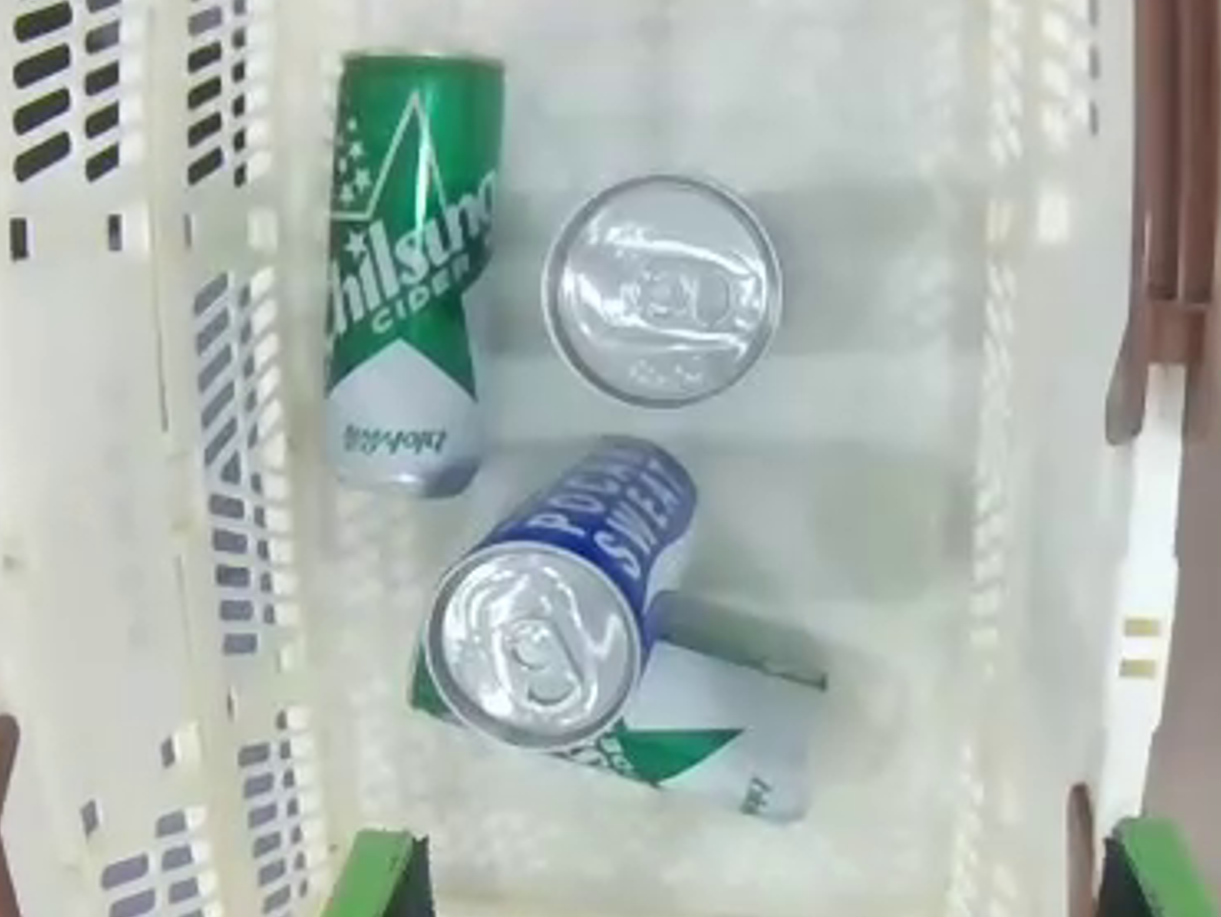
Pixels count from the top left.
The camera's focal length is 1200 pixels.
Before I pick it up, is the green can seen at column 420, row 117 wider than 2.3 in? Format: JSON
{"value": false}
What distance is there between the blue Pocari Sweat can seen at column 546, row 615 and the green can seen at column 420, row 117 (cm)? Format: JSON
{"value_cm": 16}
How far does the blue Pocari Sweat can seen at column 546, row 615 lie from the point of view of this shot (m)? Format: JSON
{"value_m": 0.26}
